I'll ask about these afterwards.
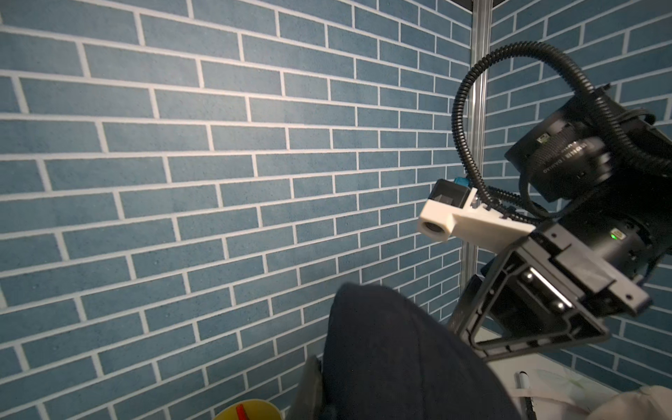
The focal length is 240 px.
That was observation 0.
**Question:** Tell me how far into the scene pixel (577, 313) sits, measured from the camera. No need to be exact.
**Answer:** About 13 cm

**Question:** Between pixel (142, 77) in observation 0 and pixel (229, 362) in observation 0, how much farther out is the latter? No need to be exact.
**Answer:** About 11 cm

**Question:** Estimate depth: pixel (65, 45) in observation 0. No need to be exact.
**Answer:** About 28 cm

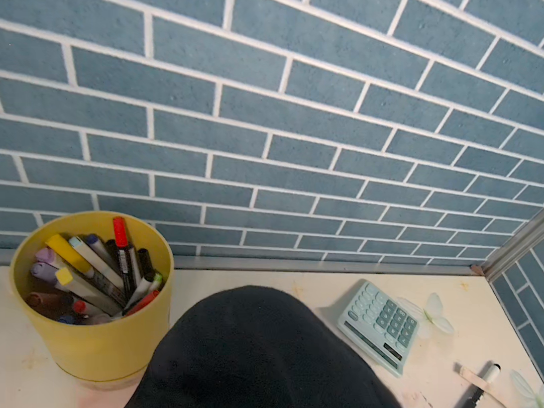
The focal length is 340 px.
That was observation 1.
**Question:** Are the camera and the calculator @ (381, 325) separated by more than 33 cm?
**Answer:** Yes

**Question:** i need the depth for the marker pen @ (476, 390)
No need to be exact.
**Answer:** About 48 cm

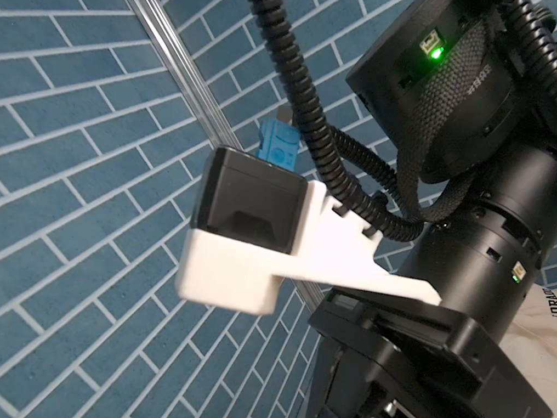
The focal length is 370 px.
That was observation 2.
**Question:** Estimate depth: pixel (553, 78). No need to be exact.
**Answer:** About 12 cm

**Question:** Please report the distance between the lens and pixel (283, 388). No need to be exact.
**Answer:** About 69 cm

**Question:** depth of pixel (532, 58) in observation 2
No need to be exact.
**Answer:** About 12 cm

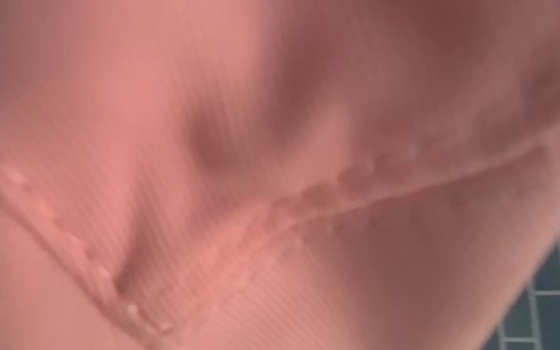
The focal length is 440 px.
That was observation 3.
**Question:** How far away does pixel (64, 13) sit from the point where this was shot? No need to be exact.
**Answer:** About 5 cm

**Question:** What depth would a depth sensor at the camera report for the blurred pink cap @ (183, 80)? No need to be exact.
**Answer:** About 5 cm

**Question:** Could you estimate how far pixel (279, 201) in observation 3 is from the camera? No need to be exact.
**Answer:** About 6 cm

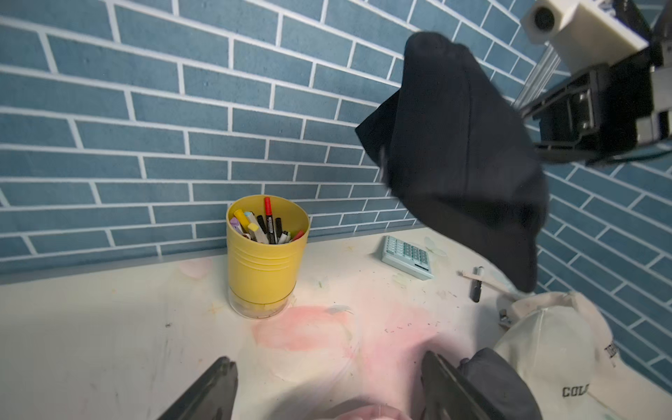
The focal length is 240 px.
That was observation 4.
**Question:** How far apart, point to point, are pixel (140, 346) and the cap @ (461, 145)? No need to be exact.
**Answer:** About 42 cm

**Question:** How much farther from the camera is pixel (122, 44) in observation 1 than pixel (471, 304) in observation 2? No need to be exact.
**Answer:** 22 cm

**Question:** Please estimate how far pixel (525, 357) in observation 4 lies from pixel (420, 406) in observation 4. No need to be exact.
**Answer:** About 19 cm

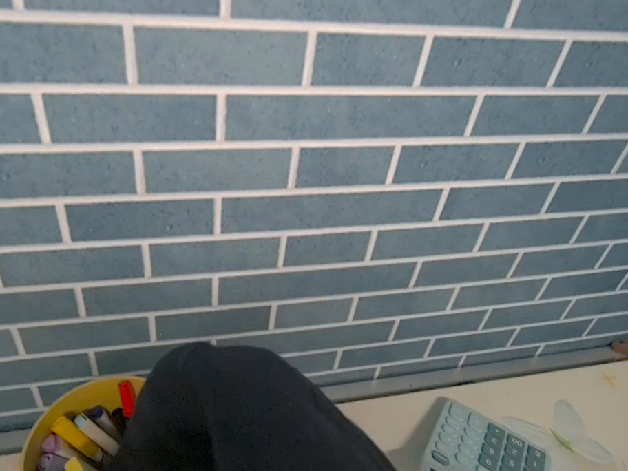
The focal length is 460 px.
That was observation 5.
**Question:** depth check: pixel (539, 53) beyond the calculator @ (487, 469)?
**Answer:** No

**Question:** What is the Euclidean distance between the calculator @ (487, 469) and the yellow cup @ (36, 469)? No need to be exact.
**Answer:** About 43 cm

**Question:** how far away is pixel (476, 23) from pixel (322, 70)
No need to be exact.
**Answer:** About 12 cm

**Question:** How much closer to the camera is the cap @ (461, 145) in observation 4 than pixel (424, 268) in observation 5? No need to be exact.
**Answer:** 40 cm

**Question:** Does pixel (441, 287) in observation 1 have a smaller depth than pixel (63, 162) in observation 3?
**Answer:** No

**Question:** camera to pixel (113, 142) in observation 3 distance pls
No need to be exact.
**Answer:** About 5 cm

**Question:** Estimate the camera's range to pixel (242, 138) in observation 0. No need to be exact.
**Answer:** About 39 cm

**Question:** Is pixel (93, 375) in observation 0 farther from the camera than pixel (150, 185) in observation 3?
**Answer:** Yes

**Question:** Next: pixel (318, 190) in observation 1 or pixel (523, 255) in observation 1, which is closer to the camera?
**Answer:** Pixel (318, 190) in observation 1

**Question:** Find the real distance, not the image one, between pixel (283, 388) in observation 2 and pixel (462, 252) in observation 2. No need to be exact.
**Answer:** About 63 cm

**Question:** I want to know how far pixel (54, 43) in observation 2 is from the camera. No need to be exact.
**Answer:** About 58 cm

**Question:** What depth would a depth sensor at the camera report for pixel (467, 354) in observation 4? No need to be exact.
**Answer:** About 43 cm

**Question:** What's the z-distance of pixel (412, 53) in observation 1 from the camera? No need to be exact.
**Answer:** About 38 cm

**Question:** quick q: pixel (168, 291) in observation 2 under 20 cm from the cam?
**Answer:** No

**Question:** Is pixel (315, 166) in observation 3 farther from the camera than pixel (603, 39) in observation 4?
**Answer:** No

